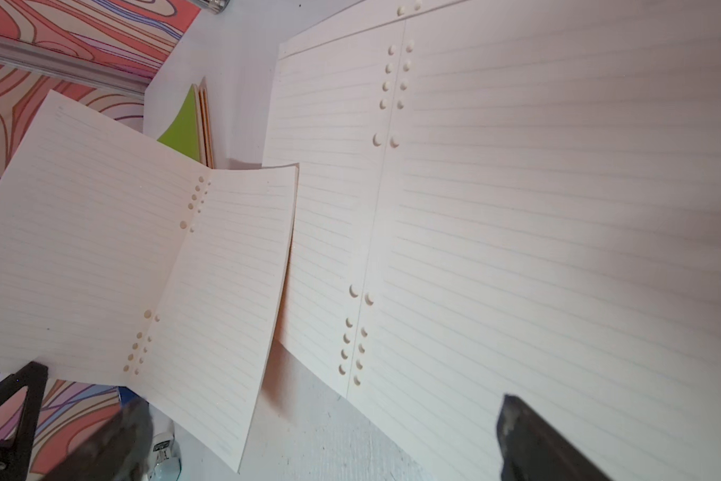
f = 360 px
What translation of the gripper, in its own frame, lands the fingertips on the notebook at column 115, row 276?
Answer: It's 20.0 centimeters left, 10.7 centimeters down and 20.8 centimeters forward in the gripper's frame.
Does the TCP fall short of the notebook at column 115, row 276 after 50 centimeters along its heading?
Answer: no
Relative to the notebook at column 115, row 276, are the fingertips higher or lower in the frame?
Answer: The fingertips are lower in the frame.
